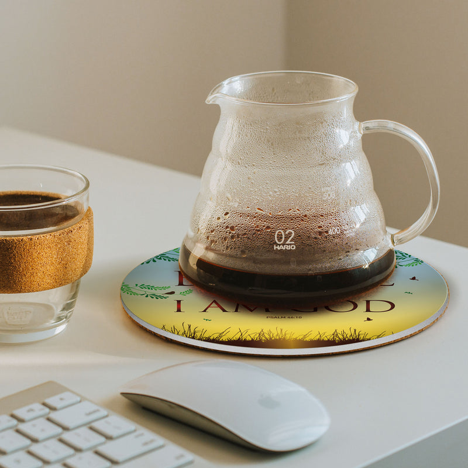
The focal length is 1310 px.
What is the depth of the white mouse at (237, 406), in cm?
66.5
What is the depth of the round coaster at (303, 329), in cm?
76.7
